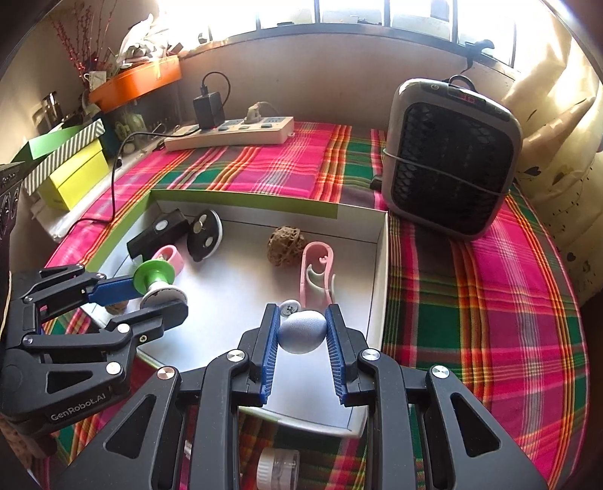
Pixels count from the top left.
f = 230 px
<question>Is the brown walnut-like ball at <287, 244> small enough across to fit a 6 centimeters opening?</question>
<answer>yes</answer>
